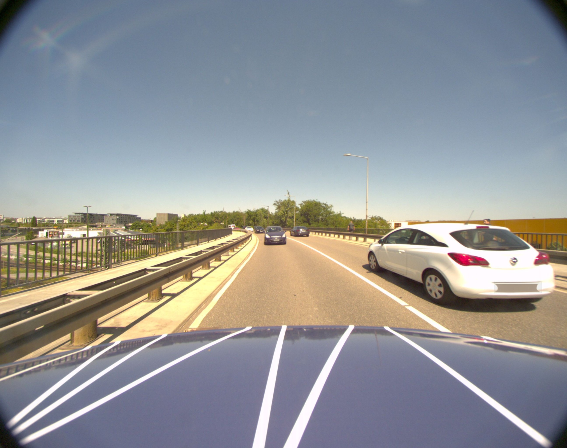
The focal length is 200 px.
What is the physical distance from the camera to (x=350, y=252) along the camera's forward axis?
11.3 metres

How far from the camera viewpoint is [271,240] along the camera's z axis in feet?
48.9

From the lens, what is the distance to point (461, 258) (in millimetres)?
3567

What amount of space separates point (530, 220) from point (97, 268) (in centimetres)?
11810

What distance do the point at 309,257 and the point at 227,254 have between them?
4006mm

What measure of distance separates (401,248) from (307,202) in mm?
56878

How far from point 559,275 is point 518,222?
116 meters

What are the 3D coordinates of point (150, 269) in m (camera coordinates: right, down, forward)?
(-4.48, 1.44, 6.66)

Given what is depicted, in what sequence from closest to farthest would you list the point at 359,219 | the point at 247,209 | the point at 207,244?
the point at 207,244 → the point at 359,219 → the point at 247,209

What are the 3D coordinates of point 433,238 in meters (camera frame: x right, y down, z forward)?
(2.91, 0.23, 3.88)

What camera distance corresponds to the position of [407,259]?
436 cm

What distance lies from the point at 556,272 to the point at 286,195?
46315 mm

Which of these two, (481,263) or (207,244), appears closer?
(481,263)

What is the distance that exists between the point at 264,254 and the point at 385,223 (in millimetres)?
51135

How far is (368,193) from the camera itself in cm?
2076

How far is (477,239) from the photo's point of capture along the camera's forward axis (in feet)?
10.3

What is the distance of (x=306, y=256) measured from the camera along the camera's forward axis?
1011 cm

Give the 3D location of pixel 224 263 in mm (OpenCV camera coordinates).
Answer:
(-2406, 1500, 8014)

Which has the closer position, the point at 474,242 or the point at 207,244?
the point at 474,242

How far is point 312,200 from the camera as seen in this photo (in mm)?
59096

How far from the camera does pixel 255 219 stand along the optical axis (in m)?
74.1

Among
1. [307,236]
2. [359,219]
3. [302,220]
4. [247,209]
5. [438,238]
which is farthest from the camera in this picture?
[247,209]

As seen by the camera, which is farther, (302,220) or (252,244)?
(302,220)
